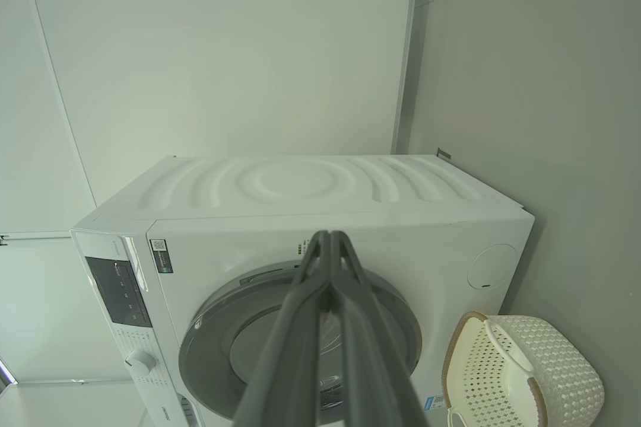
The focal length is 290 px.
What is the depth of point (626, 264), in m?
0.395
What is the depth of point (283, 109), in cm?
99.4
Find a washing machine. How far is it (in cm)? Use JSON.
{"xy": [192, 242], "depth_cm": 46.5}
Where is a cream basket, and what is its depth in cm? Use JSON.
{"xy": [500, 389], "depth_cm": 62.4}
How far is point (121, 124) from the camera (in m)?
0.951
